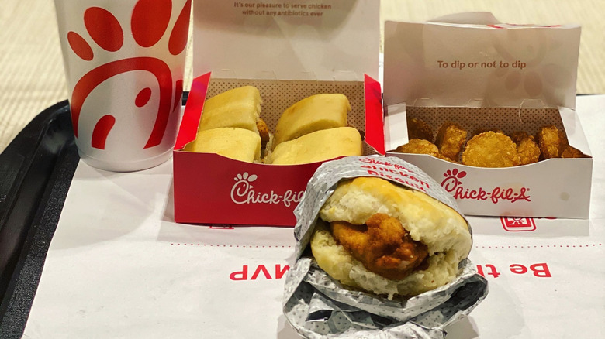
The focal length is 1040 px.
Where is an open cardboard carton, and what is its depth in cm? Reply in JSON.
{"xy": [489, 98], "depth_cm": 74.7}
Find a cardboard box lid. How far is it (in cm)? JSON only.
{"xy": [480, 63], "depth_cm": 73.1}
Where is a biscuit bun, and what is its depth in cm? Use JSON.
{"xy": [410, 216], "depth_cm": 54.4}
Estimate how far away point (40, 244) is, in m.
0.66
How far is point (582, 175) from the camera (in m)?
0.68
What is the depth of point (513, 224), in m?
0.69
